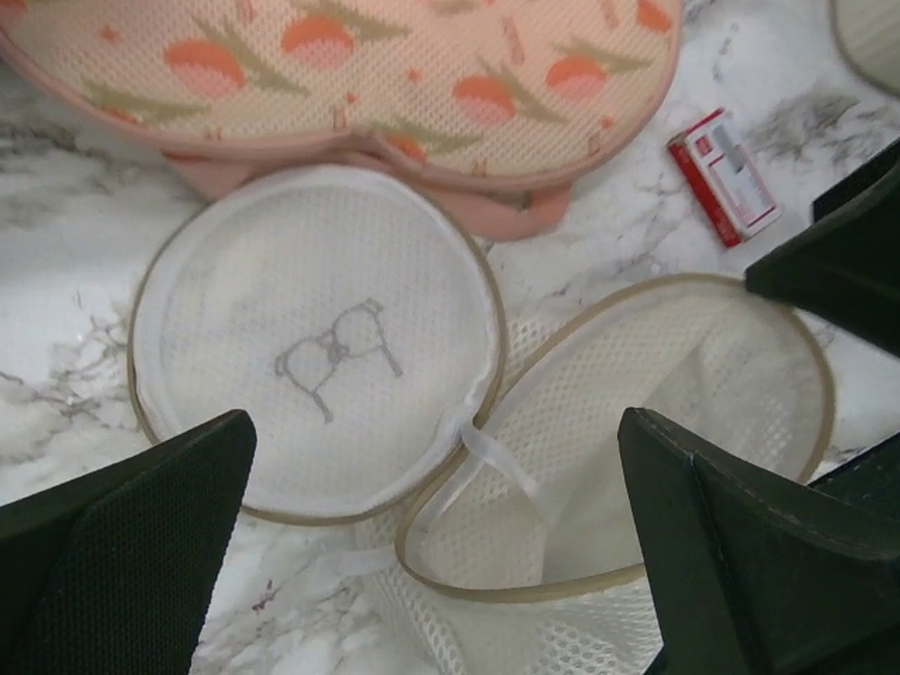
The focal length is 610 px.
For a 7 centimeters opening, is the small red-and-white box narrow enough? Answer yes or no.
Answer:
yes
When you look at this photo, can you tell me which of the two, the bag at (478, 97) or the small red-and-white box, is positioned farther away from the camera that took it? Use a full sentence.
Answer:
Of the two, the bag at (478, 97) and the small red-and-white box, the farther is the small red-and-white box.
what length is the small red-and-white box
Use a full sentence.
Answer:
Measured end to end, the small red-and-white box is approximately 7.0 centimeters.
